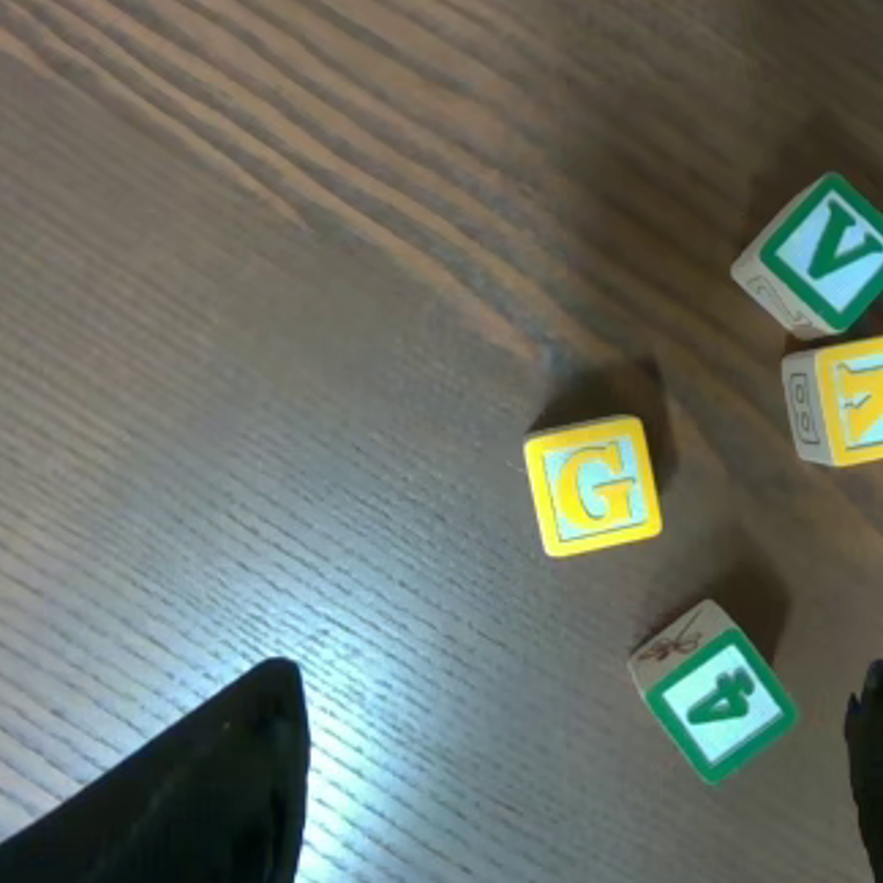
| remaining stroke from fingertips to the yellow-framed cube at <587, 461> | 4.7 in. |
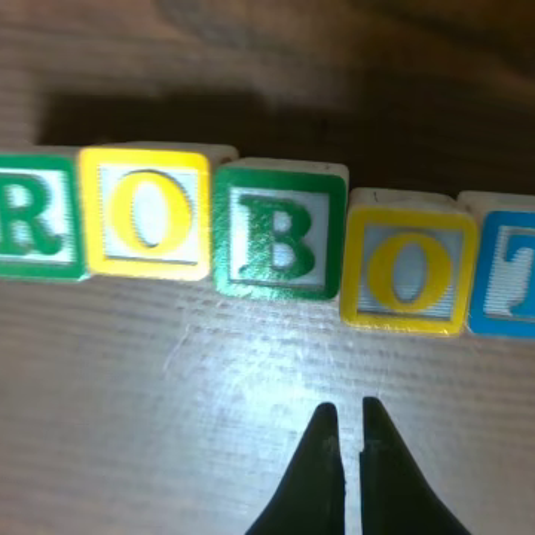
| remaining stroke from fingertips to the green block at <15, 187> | 1.4 in. |
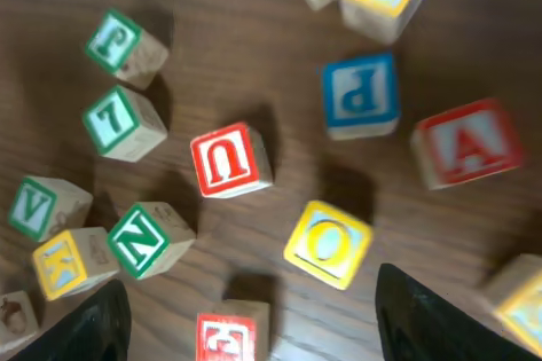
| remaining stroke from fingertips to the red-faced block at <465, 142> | 2.7 in. |
